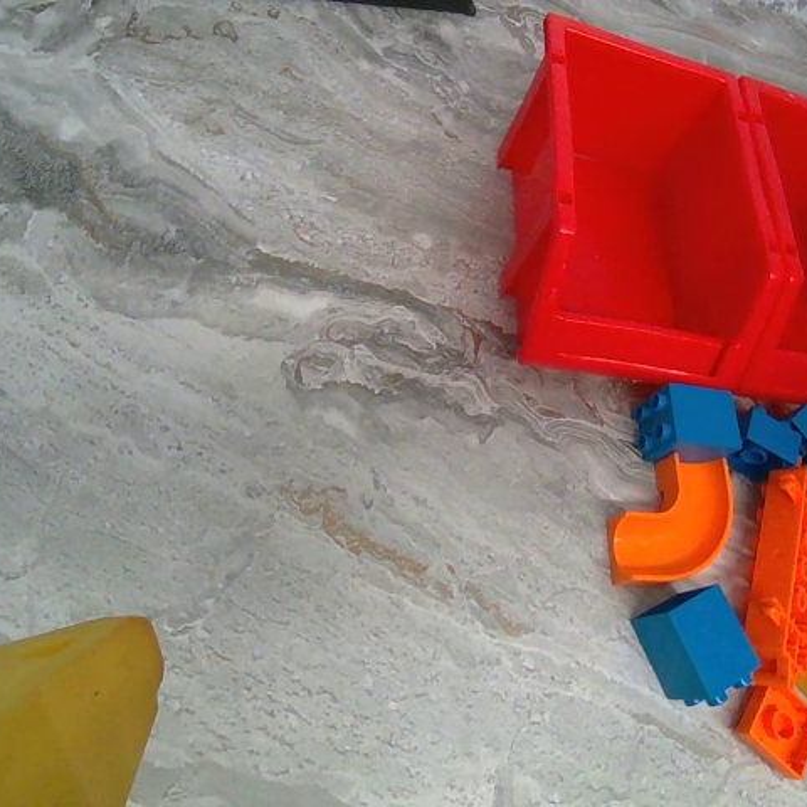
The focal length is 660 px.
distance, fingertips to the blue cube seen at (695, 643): 218 mm.
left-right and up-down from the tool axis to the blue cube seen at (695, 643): Right by 90 mm and down by 140 mm.
